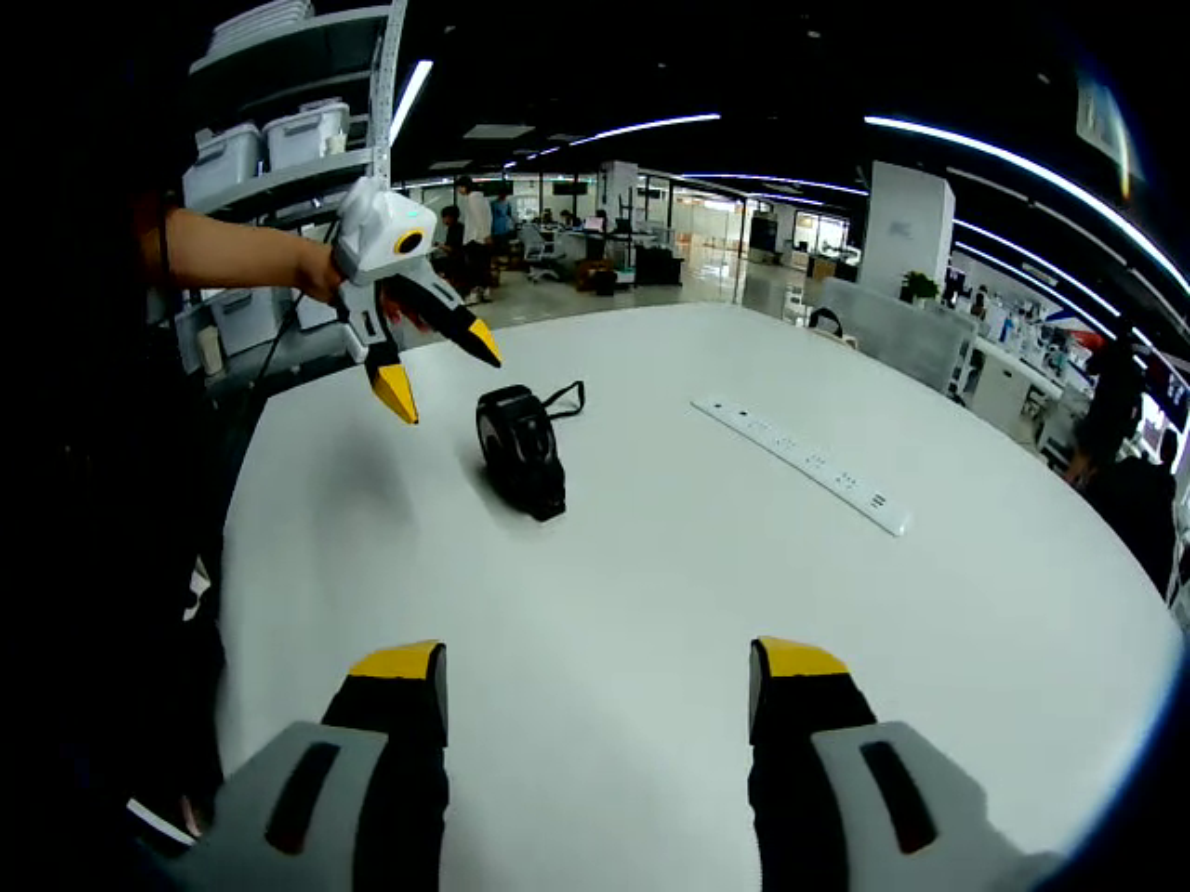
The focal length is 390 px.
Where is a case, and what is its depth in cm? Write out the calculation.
Pixel: (519, 446)
Edges: (529, 389), (529, 511)
Apparent span = 511 - 389 = 122 px
Physical span: about 9.8 cm
Distance = focal length * physical span / apparent span = 390 * 9.8 / 122 = 31.3 cm
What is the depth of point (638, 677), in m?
0.201
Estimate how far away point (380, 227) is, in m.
0.220
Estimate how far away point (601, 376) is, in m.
0.546
